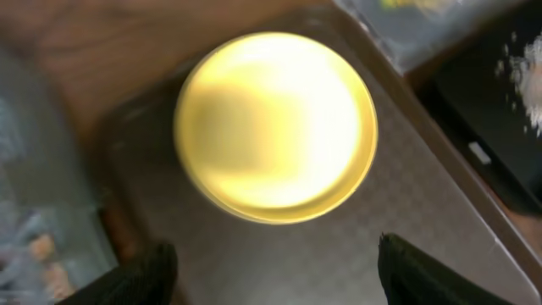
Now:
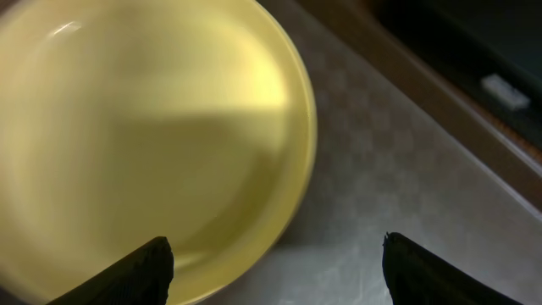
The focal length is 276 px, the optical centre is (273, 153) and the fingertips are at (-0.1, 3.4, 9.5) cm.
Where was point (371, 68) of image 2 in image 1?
[407, 121]
